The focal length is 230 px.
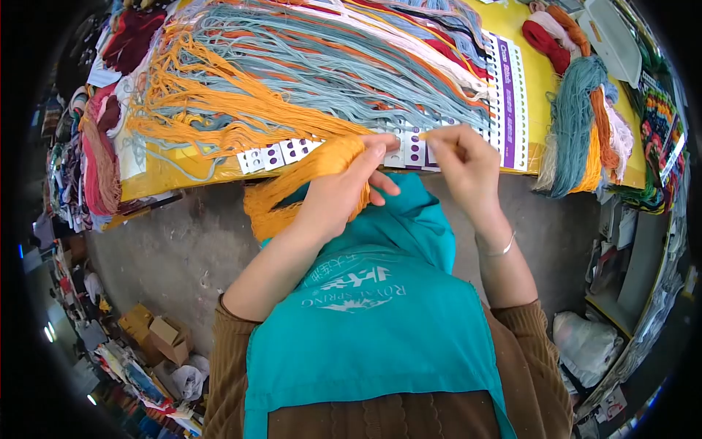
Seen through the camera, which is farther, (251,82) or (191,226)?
(191,226)

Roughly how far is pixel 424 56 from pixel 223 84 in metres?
0.32

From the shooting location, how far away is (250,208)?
47.1 centimetres

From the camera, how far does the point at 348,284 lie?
0.23 meters

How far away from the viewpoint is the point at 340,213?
0.748 ft

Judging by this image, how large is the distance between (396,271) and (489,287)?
0.18 metres

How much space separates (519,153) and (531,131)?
5.0 centimetres

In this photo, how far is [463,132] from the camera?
208 mm

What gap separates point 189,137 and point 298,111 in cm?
23.8

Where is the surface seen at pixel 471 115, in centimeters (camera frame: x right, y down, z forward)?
(15.9, -14.7, 28.2)

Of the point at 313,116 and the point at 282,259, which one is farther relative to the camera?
the point at 313,116

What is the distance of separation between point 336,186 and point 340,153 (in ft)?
0.12

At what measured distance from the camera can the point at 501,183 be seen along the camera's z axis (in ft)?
3.17

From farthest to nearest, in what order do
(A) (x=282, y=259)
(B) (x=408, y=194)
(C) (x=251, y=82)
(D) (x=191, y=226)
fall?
(D) (x=191, y=226) → (B) (x=408, y=194) → (C) (x=251, y=82) → (A) (x=282, y=259)

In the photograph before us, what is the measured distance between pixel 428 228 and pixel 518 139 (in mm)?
236

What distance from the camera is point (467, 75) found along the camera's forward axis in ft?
0.86

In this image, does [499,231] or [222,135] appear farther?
[222,135]

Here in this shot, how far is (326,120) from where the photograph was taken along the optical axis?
0.29m

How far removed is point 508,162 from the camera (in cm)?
30.1

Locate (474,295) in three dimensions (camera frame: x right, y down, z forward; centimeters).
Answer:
(12.7, 9.3, 22.4)

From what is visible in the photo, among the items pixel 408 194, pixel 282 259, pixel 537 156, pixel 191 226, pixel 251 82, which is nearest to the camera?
pixel 282 259

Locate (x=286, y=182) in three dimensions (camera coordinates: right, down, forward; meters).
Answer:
(-0.108, -0.045, 0.301)

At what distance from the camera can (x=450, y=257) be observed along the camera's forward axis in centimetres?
43.8
